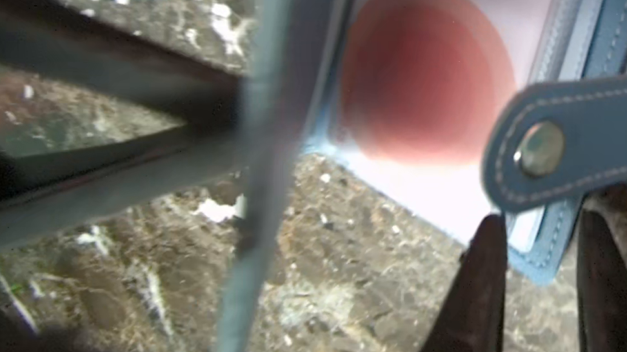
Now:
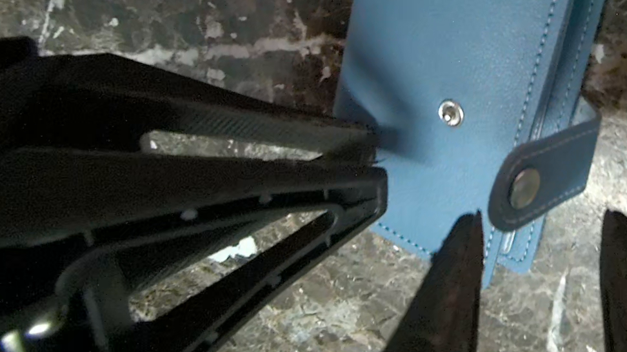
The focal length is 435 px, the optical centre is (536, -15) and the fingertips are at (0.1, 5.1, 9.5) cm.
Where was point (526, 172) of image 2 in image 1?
[542, 126]
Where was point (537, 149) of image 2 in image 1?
[558, 95]
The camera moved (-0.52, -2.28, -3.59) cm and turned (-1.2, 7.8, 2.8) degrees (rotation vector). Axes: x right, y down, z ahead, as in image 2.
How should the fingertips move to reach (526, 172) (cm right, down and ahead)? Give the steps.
Same point in image 1: (542, 126)
Lens distortion: small, but non-square pixels can throw off triangulation
Estimated depth ≈ 10.7 cm
Right of the camera ≈ -0.2 cm
Down from the camera ≈ 4.3 cm
From the fingertips = (right, down, depth) - fingertips = (-0.2, 4.3, 10.7) - (0.1, 5.1, 9.5) = (-0.3, -0.8, 1.2) cm
Is that point where the fingertips would close? maybe
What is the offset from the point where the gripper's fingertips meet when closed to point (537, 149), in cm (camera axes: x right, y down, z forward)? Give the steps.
Same point in image 1: (558, 95)
Lens distortion: small, but non-square pixels can throw off triangulation
Estimated depth ≈ 11.0 cm
Right of the camera ≈ 0.0 cm
Down from the camera ≈ 3.9 cm
From the fingertips = (right, down, depth) - fingertips = (0.0, 3.9, 11.0) - (0.1, 5.1, 9.5) = (-0.1, -1.2, 1.5) cm
Is that point where the fingertips would close? no
